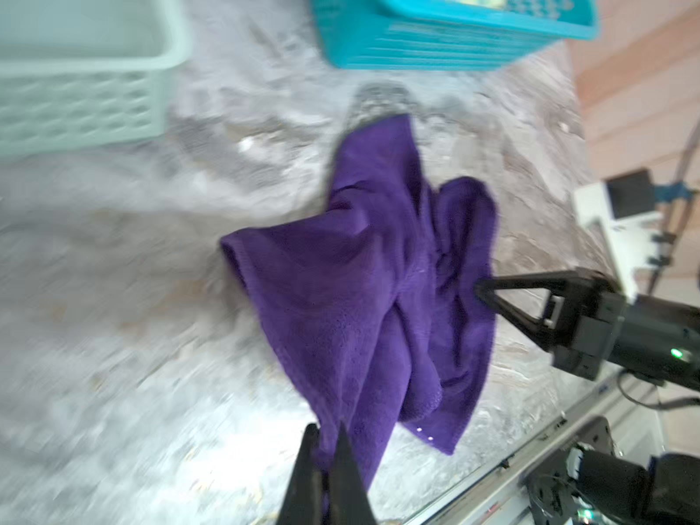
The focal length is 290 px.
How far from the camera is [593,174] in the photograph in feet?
1.86

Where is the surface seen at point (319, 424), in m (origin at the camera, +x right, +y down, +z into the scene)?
(-0.010, 0.047, 0.090)

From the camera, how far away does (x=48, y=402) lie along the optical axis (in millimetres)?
154

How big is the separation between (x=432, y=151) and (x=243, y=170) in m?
0.22

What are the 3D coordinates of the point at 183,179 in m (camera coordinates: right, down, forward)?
(-0.124, -0.057, 0.209)

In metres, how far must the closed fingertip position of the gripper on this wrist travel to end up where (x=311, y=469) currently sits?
0.02

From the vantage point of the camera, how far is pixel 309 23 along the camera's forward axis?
0.29 m

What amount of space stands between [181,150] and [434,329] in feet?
0.91

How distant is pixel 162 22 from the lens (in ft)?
0.47

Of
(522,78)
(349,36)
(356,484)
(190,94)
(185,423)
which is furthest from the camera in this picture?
(522,78)

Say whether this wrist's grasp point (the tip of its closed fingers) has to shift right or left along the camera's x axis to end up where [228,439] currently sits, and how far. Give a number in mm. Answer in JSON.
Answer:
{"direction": "left", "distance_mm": 79}

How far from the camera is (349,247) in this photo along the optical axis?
0.25 metres

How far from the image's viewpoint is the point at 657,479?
0.34m

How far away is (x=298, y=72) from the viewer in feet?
0.90

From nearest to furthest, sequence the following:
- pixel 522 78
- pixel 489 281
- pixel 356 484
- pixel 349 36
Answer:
pixel 356 484 < pixel 349 36 < pixel 489 281 < pixel 522 78

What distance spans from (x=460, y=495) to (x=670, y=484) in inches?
8.62

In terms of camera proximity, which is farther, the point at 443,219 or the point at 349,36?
the point at 443,219

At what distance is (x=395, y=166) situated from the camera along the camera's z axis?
1.000 feet

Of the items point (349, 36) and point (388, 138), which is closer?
point (349, 36)

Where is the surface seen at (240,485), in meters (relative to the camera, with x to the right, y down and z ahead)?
(-0.079, 0.151, 0.202)

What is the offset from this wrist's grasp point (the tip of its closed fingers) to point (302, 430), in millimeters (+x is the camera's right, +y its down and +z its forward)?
(-30, 73, 138)

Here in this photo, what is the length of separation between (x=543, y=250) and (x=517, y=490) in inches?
11.59

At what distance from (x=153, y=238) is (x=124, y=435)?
12.0 centimetres

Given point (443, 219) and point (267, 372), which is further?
point (443, 219)

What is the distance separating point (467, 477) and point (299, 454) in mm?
325

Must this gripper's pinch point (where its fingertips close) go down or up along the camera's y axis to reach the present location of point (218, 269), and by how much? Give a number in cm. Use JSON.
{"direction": "up", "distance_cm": 4.8}

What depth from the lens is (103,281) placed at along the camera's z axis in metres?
0.18
